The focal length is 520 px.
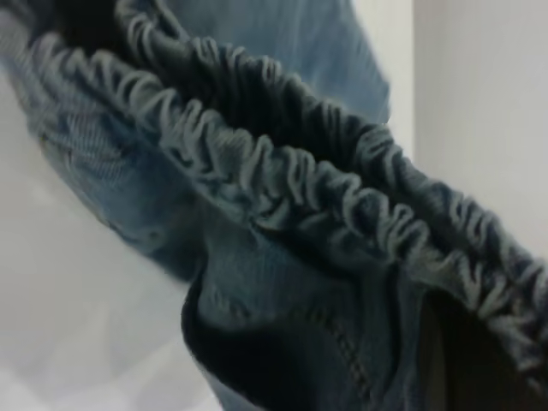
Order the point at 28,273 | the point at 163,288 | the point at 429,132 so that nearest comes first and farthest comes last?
the point at 28,273
the point at 163,288
the point at 429,132

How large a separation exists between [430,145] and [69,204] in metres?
0.762

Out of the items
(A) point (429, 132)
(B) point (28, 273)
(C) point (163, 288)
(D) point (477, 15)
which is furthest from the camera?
(A) point (429, 132)

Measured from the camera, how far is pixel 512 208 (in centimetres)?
94.8

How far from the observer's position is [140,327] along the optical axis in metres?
0.344

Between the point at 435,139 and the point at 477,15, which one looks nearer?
the point at 477,15

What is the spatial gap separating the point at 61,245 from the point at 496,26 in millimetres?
571

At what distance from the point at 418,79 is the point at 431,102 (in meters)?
0.052

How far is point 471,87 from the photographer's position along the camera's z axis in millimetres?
741

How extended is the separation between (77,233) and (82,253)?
0.044 ft

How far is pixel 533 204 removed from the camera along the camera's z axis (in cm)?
90.2

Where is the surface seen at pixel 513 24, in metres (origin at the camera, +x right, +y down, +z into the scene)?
(0.271, -0.218, 0.615)

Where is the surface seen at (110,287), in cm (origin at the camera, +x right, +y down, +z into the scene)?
(-9.8, 4.4, 30.4)

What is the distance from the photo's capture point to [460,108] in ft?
2.590

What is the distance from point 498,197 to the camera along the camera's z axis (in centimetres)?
94.1

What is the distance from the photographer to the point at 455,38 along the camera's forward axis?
0.681 meters

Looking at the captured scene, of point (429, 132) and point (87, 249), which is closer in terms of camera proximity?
point (87, 249)

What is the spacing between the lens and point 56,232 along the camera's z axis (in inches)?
10.05

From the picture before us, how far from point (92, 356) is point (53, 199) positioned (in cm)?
11.3

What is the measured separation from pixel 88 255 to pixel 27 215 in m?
0.050

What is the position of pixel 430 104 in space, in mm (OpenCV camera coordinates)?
(234, -166, 818)

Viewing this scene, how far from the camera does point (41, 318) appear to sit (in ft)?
0.876
